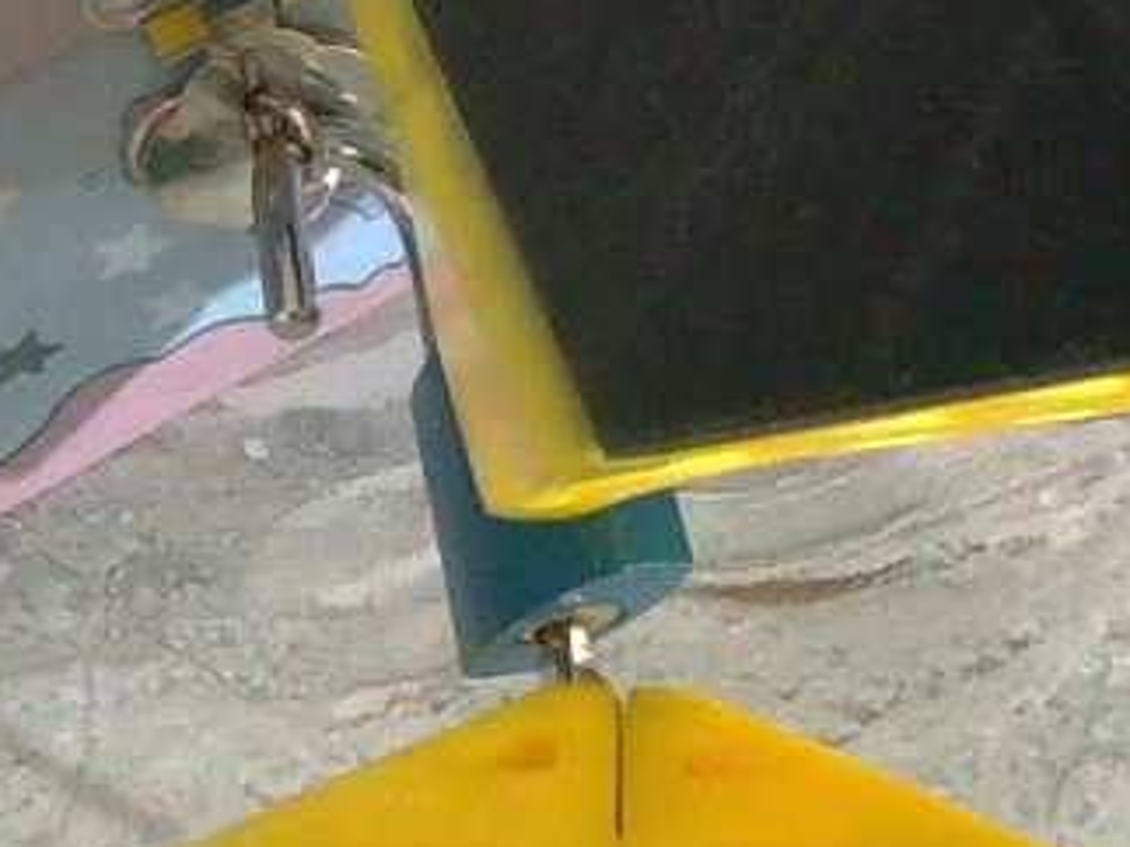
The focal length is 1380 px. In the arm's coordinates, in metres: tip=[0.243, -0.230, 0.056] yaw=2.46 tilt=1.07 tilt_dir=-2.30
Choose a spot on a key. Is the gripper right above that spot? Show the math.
Key: at (568, 642)
Going straight down, the gripper lands at: (617, 770)
Offset right in the picture ~ -0.003 m
Offset up in the picture ~ 0.009 m
Picture right, in the arm's axes = (cos(yaw), sin(yaw)) = (cos(2.46), sin(2.46)) = (-0.777, 0.630)
Picture up, in the arm's axes = (-sin(yaw), cos(yaw)) = (-0.630, -0.777)
Move = offset right * picture right + offset up * picture up = -0.003 * (-0.777, 0.630) + 0.009 * (-0.630, -0.777) = (-0.003, -0.009) m
New position = tip + move = (0.243, -0.230) + (-0.003, -0.009) = (0.240, -0.239) m
Distance to move = sqrt((-0.003)**2 + (-0.009)**2) = 0.009 m
Lined up (within 0.02 m)? 0.009 < 0.02, so yes
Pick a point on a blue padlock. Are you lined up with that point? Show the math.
Blue padlock: at (551, 554)
Going straight down, the gripper lands at: (617, 770)
Offset right in the picture ~ -0.006 m
Offset up in the picture ~ 0.012 m
Picture right, in the arm's axes = (cos(yaw), sin(yaw)) = (cos(2.46), sin(2.46)) = (-0.777, 0.630)
Picture up, in the arm's axes = (-sin(yaw), cos(yaw)) = (-0.630, -0.777)
Move = offset right * picture right + offset up * picture up = -0.006 * (-0.777, 0.630) + 0.012 * (-0.630, -0.777) = (-0.003, -0.013) m
New position = tip + move = (0.243, -0.230) + (-0.003, -0.013) = (0.240, -0.243) m
Distance to move = sqrt((-0.003)**2 + (-0.013)**2) = 0.013 m
Lined up (within 0.02 m)? 0.013 < 0.02, so yes
